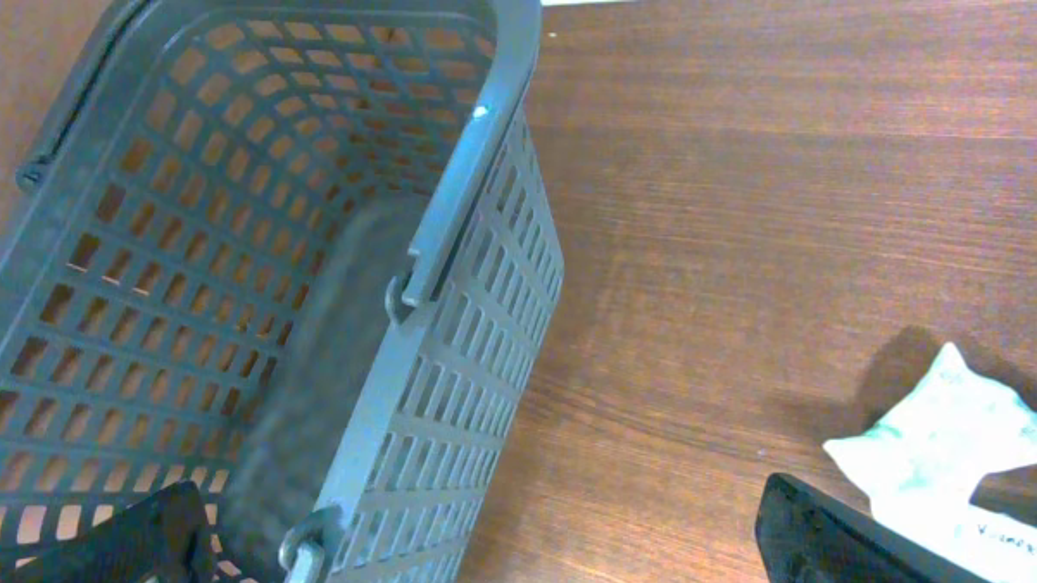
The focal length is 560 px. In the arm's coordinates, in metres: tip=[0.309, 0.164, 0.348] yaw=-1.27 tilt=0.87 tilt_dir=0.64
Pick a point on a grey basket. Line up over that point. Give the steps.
Grey basket: pixel (261, 119)
Going straight down, the gripper lands at: (663, 517)
Gap right in the image ~ -0.268 m
Gap up in the image ~ 0.296 m
Image right, in the arm's axes = (cos(yaw), sin(yaw)) = (cos(-1.27), sin(-1.27)) = (0.296, -0.955)
Image up, in the arm's axes = (-sin(yaw), cos(yaw)) = (0.955, 0.296)
Move = gap right * image right + gap up * image up = -0.268 * (0.296, -0.955) + 0.296 * (0.955, 0.296) = (0.203, 0.344) m
New position = tip + move = (0.309, 0.164) + (0.203, 0.344) = (0.512, 0.508) m
Distance to move = sqrt(0.203**2 + 0.344**2) = 0.399 m
Lined up before moving (within 0.02 m)? 0.399 >= 0.02, so no
